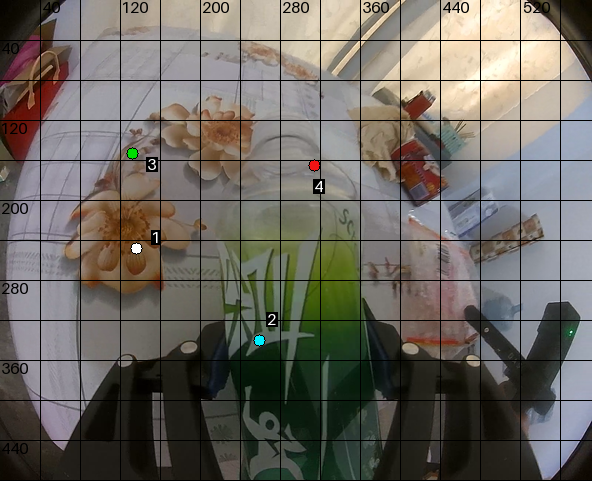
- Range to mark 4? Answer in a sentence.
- From the viewpoint of this photo, mark 4 is 9.7 centimeters away.
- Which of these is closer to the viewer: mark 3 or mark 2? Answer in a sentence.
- Of mark 2 and mark 3, the one nearer the lens is mark 2.
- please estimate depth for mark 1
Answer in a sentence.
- The depth of mark 1 is 11.9 centimeters.
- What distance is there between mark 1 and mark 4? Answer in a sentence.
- The distance from mark 1 to mark 4 is 11.8 centimeters.
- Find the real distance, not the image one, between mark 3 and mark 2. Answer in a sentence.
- Going straight from mark 3 to mark 2 covers 17.2 centimeters.
